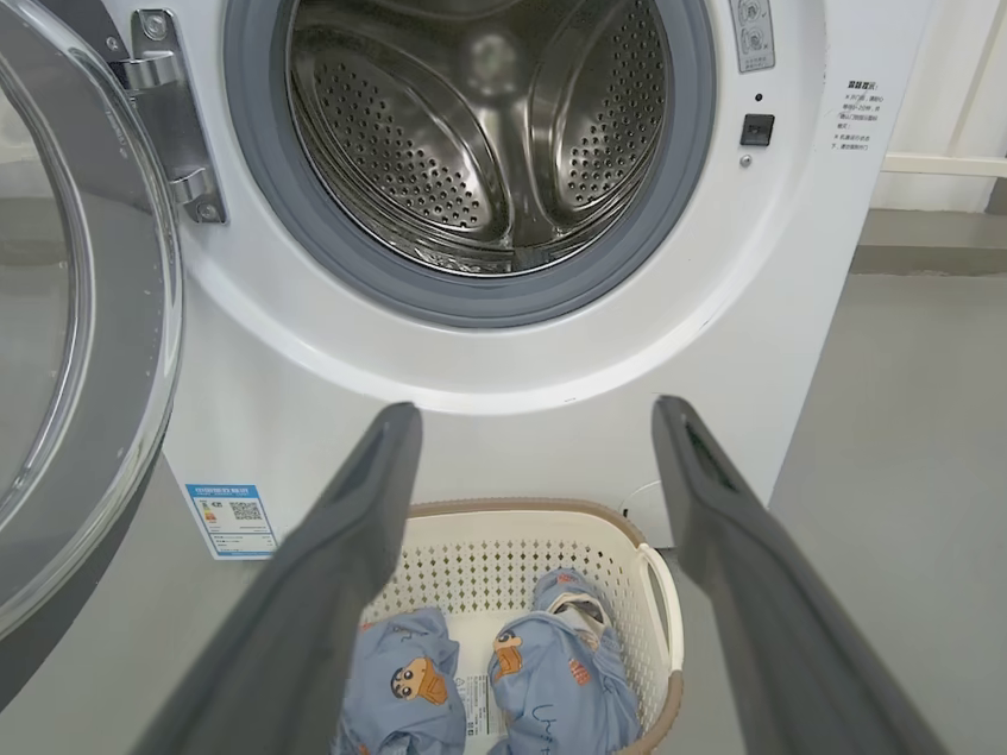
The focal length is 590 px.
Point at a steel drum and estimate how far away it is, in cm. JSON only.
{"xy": [470, 102], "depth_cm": 42.6}
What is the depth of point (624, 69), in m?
0.40
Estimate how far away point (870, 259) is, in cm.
126.2
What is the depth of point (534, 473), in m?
0.54
